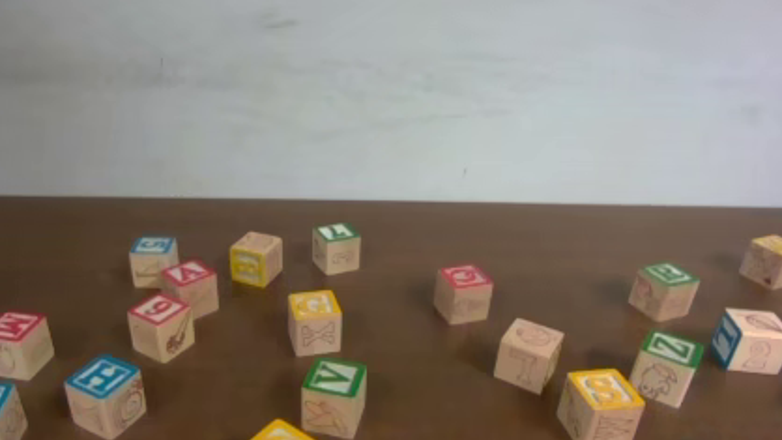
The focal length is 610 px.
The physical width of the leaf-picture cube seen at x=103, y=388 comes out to 46 millimetres.
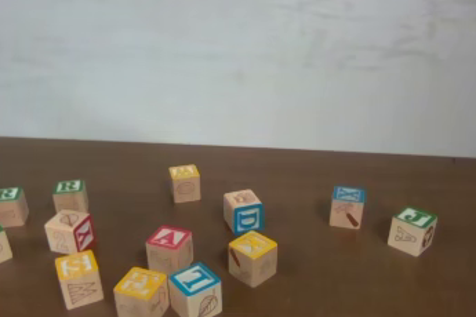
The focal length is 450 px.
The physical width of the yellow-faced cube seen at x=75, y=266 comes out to 29 millimetres.
